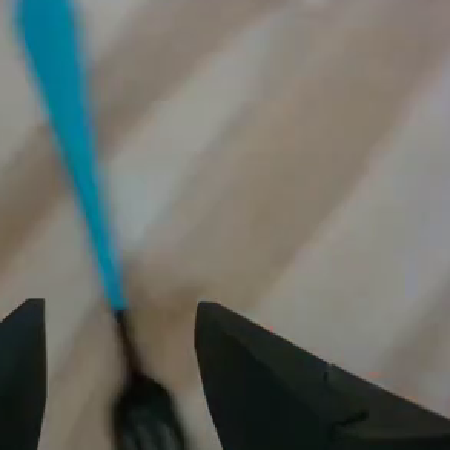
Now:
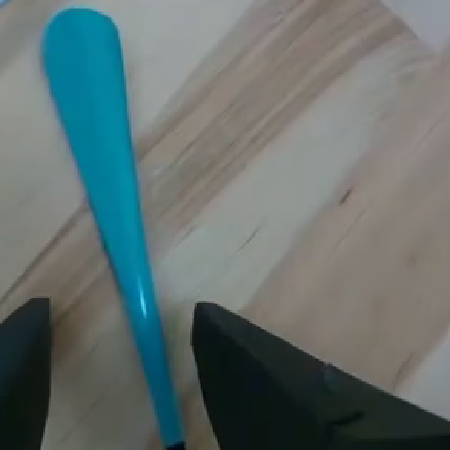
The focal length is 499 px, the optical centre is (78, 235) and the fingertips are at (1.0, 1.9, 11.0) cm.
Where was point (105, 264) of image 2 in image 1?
[63, 170]
